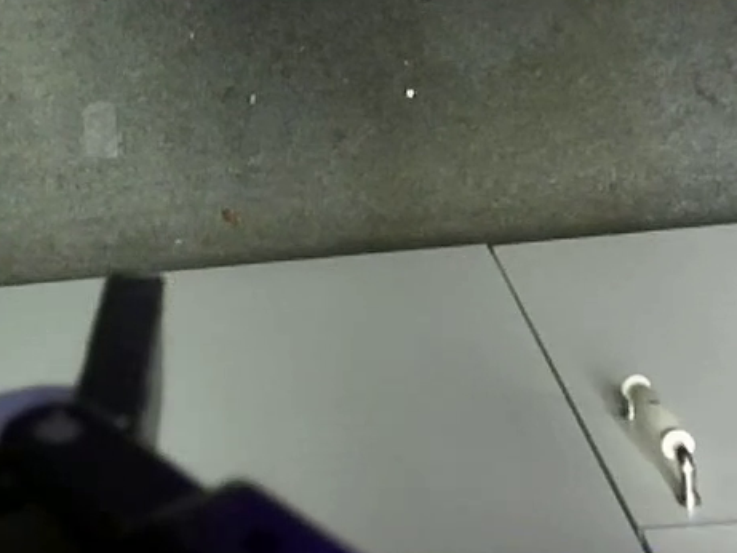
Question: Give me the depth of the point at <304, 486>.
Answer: 82.6 centimeters

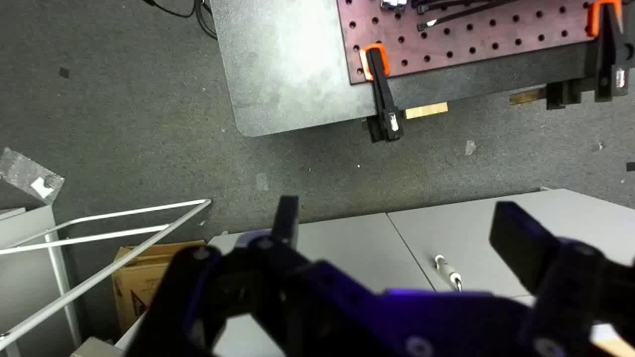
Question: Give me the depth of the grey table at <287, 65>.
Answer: 44.6 centimeters

